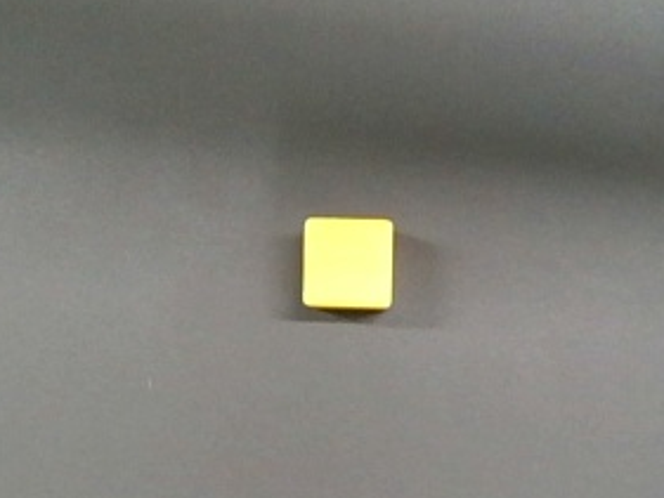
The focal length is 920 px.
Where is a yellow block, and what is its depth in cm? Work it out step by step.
Pixel: (348, 251)
Endpoints: (348, 218), (348, 310)
Size in pixels = 310 − 218 = 92 px
Real size ≈ 5.2 cm
Depth = focal length × real size / size in pixels = 920 × 5.2 / 92 = 52.0 cm
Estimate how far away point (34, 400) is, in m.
0.57
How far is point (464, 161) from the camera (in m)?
0.56
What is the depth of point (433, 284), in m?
0.56
